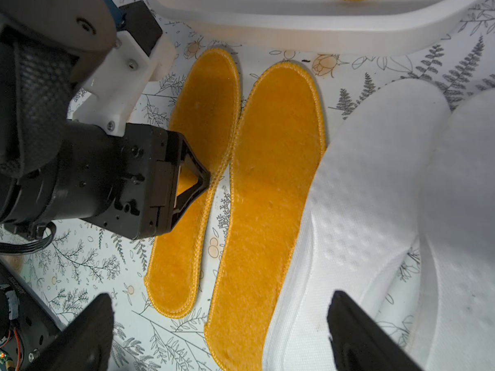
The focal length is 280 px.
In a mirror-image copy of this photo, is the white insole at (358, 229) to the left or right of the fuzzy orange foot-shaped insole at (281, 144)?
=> left
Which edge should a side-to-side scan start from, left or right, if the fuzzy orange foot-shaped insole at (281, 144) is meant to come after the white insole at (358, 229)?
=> right
